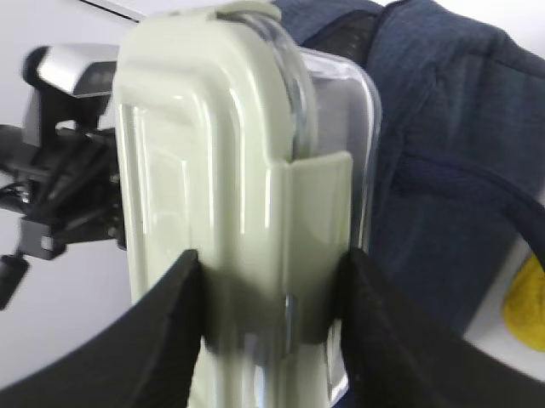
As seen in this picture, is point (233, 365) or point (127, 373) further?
point (233, 365)

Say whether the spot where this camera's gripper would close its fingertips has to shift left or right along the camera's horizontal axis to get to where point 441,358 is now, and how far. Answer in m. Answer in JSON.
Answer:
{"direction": "right", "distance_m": 0.028}

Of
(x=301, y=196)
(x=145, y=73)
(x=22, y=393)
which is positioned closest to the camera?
(x=22, y=393)

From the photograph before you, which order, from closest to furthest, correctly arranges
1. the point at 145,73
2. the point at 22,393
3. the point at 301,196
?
the point at 22,393 → the point at 301,196 → the point at 145,73

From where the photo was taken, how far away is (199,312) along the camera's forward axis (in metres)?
0.104

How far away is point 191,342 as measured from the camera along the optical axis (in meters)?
0.096

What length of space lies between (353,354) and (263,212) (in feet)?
0.134

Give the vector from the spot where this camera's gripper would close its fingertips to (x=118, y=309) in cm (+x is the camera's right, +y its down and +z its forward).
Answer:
(-29.5, 20.6, 68.0)

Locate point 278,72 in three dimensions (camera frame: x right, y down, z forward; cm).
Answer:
(0.1, -2.4, 8.7)

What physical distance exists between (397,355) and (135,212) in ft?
0.342

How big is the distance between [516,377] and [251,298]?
54mm

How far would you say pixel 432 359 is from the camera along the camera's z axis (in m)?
0.068

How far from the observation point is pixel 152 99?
0.382 ft

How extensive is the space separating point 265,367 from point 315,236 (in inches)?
1.38

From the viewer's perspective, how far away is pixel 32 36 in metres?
0.641

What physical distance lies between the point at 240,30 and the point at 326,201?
1.66 inches

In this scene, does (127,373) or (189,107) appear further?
(189,107)

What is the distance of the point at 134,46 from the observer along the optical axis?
126 mm

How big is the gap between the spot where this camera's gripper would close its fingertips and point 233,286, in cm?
2.4

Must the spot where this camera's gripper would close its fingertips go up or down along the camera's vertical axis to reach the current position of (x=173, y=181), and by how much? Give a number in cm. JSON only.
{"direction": "up", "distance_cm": 2.7}

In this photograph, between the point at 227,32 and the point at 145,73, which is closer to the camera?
the point at 227,32

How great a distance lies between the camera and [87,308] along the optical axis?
0.788 meters

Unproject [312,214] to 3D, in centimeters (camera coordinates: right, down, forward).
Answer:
(0.9, 0.6, 9.2)

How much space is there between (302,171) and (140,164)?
69 mm

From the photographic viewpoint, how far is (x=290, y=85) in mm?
89

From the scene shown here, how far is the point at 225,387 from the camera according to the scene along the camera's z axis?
11.1 centimetres

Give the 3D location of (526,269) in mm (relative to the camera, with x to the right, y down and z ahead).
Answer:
(147, 47, 246)
